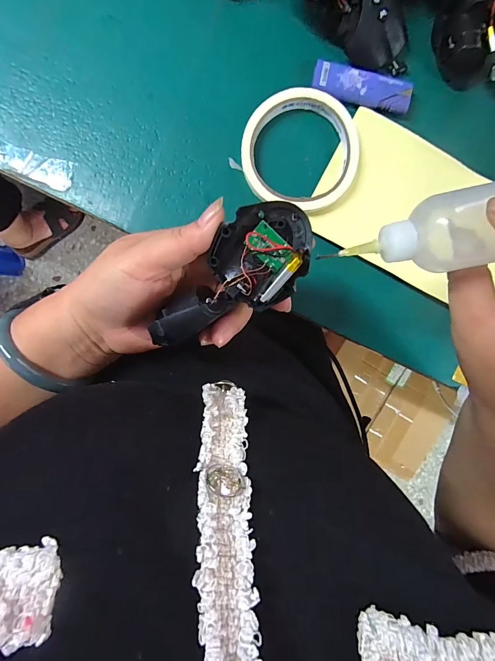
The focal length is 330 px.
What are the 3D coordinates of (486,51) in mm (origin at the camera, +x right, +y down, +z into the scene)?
(183, -213, 254)

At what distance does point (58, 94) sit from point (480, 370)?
1.178 feet

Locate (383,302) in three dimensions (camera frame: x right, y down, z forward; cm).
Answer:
(11.8, -2.4, 28.9)

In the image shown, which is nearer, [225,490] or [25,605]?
[25,605]

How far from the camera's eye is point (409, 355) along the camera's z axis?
289mm

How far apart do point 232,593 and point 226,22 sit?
1.224ft

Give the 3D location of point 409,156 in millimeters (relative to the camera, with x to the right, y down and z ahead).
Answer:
(134, -144, 274)

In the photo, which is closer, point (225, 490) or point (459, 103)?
point (225, 490)

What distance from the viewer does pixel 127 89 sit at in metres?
0.267

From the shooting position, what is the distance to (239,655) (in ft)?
0.359

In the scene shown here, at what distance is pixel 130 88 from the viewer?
26.7 centimetres

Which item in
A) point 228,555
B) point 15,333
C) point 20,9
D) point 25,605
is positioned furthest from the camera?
point 20,9

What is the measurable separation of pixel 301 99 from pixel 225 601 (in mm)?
321

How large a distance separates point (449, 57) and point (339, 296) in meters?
0.203

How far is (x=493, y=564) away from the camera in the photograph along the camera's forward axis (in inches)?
9.46

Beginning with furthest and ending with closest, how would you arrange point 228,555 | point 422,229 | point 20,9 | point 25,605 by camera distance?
point 20,9, point 422,229, point 228,555, point 25,605

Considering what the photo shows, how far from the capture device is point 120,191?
0.273m

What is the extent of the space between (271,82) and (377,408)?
845mm

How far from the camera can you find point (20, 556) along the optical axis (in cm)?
10.8

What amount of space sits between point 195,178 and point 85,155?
0.090 meters

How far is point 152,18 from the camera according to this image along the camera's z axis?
26.2 centimetres

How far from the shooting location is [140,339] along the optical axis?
0.224 metres

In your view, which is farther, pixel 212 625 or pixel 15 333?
pixel 15 333
